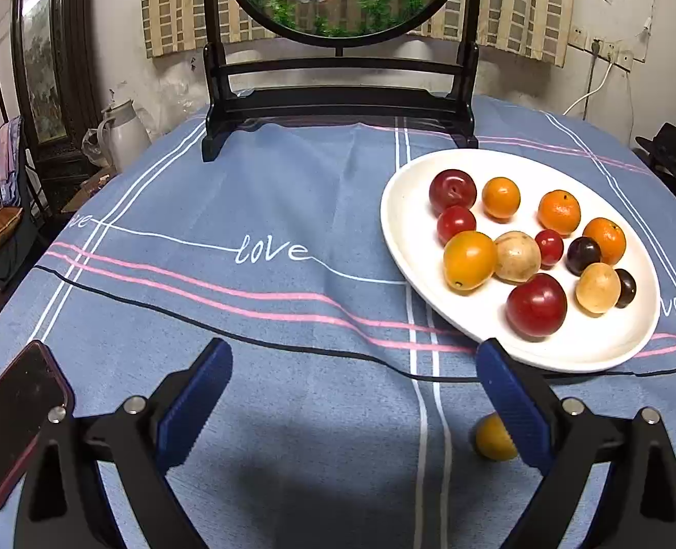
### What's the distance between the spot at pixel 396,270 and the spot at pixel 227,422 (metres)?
About 0.154 m.

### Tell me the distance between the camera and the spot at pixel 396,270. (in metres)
Close to 0.230 m.

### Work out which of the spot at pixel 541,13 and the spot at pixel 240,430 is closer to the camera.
The spot at pixel 240,430 is closest.

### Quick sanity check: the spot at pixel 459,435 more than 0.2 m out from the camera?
nope

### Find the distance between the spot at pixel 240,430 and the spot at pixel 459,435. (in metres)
About 0.117 m, straight-line.

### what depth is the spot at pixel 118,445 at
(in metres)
Around 0.053 m.

